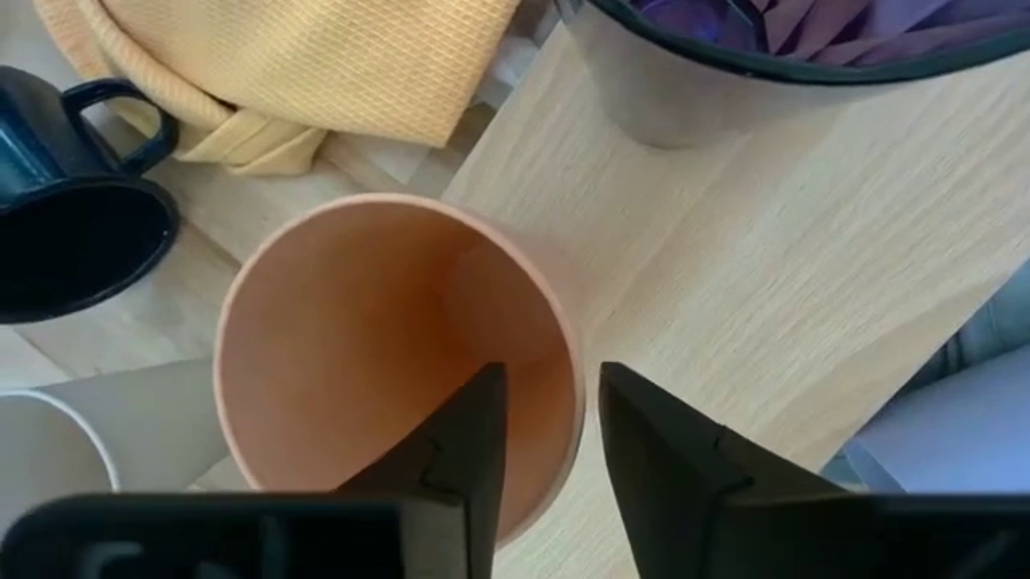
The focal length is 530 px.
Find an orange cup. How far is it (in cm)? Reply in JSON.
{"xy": [388, 296], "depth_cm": 16.4}
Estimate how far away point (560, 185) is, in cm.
22.0
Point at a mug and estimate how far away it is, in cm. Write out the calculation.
Pixel: (87, 216)
Opposite edges: (89, 82), (89, 306)
Size in the image = 306 - 82 = 224 px
True size: about 12.1 cm
Distance from the camera = focal length * true size / size in the image = 530 * 12.1 / 224 = 28.6 cm
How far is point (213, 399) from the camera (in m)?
0.274
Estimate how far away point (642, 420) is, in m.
0.081
